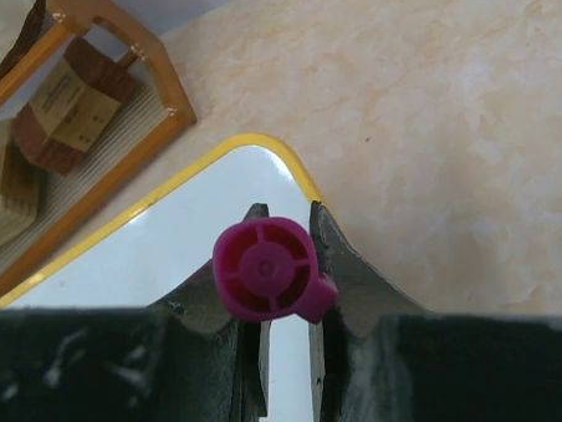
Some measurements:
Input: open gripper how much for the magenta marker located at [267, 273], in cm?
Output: 1.7
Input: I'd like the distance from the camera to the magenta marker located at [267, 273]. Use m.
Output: 0.078
